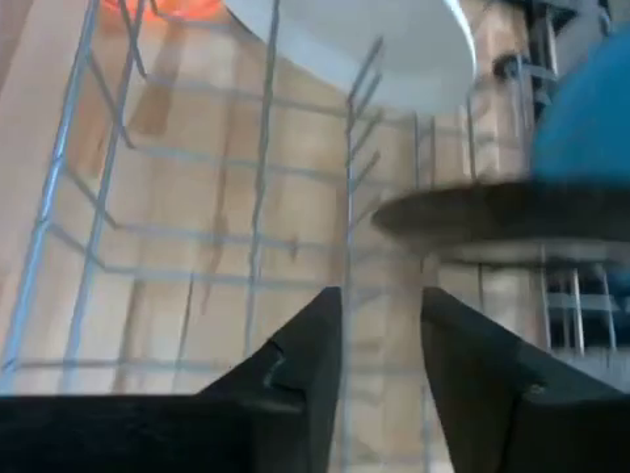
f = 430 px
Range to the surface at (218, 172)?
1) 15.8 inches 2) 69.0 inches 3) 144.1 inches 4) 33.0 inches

1) 15.8 inches

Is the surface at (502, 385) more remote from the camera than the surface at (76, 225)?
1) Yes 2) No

2) No

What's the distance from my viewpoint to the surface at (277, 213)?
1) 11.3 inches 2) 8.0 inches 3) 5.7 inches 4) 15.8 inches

4) 15.8 inches

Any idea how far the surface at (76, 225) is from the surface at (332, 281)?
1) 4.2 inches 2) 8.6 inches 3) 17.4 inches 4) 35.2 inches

2) 8.6 inches

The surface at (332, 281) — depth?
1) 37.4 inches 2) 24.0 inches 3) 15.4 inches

3) 15.4 inches

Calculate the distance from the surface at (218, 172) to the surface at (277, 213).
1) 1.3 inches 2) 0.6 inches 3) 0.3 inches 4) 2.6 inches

4) 2.6 inches

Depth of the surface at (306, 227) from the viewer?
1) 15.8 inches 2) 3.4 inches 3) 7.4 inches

1) 15.8 inches

